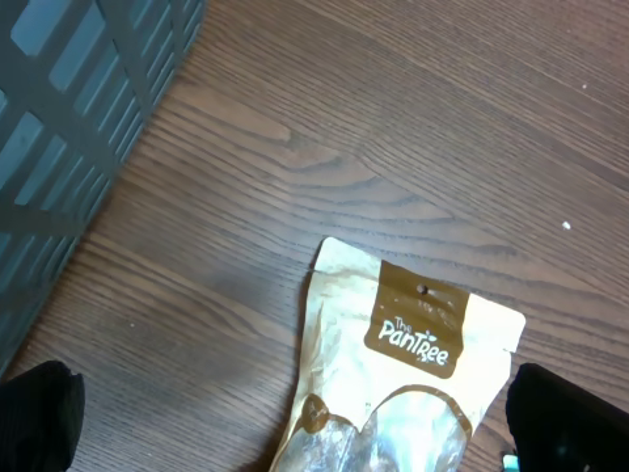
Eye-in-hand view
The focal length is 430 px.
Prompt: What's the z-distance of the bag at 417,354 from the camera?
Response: approx. 28 cm

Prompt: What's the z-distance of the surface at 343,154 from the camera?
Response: approx. 31 cm

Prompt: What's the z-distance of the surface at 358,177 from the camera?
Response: approx. 31 cm

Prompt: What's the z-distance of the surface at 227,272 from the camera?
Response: approx. 28 cm

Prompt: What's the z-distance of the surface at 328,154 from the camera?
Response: approx. 30 cm

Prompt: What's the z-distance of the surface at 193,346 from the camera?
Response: approx. 28 cm

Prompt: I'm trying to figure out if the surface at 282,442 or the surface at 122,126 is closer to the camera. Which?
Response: the surface at 122,126

